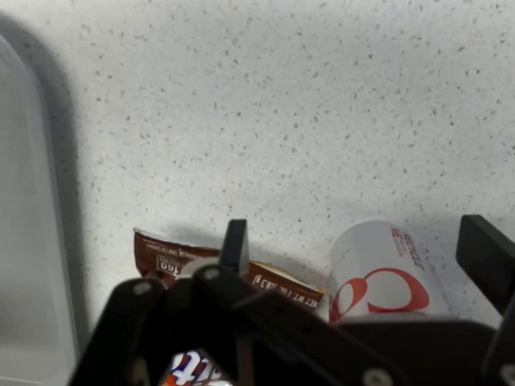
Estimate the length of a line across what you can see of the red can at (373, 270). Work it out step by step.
True span ≈ 4.8 cm
Edges: (331, 274), (426, 266)
Apparent span = √((426 - 331)² + (274 - 266)²) = 95 px
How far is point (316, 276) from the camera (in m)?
0.263
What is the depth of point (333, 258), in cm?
23.2
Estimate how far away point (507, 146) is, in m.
0.221
